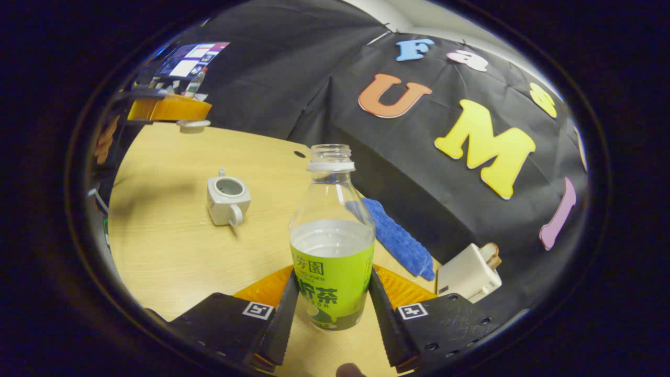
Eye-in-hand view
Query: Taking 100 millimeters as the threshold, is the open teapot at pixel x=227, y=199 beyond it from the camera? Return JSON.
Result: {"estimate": true}
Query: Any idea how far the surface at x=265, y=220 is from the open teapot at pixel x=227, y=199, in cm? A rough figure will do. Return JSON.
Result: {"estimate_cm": 11}
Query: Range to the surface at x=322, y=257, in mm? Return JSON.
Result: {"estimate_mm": 93}
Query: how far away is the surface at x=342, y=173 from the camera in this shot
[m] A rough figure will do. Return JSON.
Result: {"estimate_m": 0.11}
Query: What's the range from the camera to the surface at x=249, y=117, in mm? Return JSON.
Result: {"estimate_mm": 789}
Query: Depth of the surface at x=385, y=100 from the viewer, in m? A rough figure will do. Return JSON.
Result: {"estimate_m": 0.64}
